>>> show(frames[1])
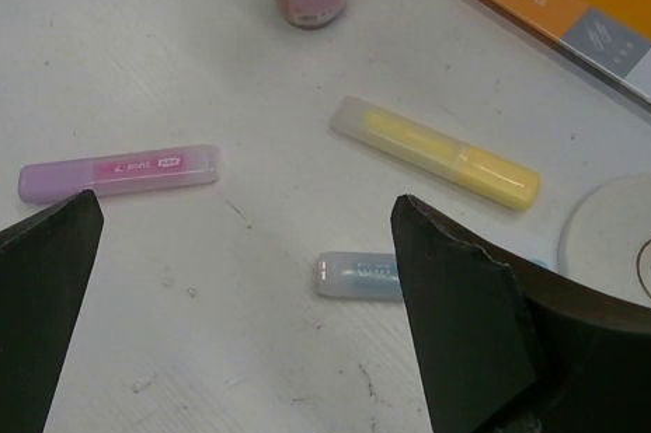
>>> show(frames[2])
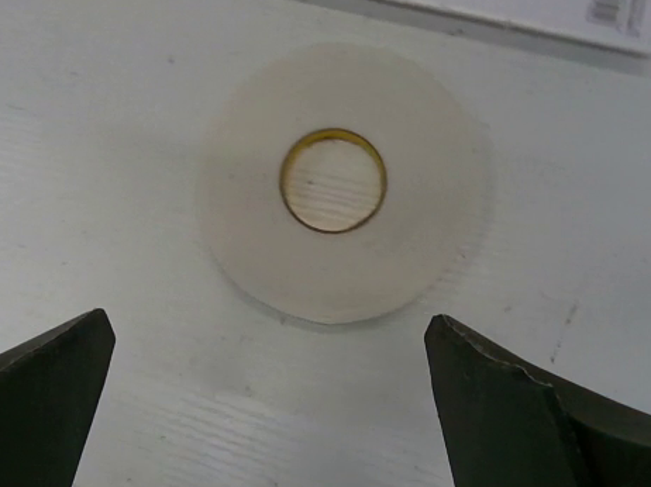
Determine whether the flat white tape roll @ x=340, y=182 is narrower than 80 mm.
No

